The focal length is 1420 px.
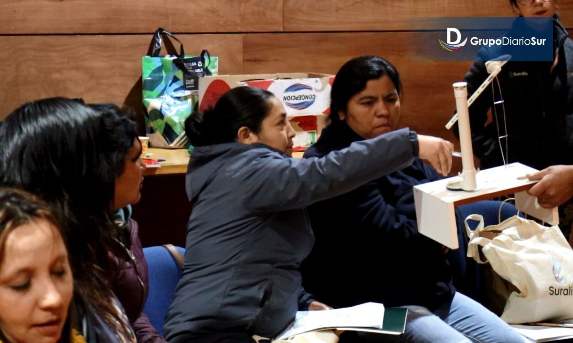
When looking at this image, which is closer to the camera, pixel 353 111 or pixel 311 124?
pixel 353 111

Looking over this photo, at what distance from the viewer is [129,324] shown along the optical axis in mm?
2986

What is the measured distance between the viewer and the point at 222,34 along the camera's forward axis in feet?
22.9

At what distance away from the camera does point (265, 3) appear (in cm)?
710

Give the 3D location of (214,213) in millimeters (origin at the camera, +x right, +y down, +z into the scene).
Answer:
(-194, 111, 3805)

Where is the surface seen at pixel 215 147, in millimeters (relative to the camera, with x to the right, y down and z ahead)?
(-197, -67, 3904)

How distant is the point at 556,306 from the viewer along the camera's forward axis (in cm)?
457

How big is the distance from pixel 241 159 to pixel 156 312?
58cm

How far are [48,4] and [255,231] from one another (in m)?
3.04

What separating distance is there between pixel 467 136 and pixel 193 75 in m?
2.71

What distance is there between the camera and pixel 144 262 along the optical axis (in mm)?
3656

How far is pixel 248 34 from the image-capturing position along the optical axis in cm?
709

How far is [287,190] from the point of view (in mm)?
3547

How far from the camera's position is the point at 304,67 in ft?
24.0

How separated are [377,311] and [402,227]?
460mm

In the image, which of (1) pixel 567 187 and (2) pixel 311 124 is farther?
(2) pixel 311 124

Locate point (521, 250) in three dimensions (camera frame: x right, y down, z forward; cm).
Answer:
(77, 26, 464)

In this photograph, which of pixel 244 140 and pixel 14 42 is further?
pixel 14 42

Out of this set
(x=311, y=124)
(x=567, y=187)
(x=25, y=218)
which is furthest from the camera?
(x=311, y=124)

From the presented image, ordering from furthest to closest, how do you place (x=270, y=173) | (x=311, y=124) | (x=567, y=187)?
1. (x=311, y=124)
2. (x=567, y=187)
3. (x=270, y=173)

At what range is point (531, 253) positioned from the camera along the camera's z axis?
4.62 meters

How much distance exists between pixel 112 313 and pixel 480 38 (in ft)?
17.8

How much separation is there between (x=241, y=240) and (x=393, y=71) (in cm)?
131
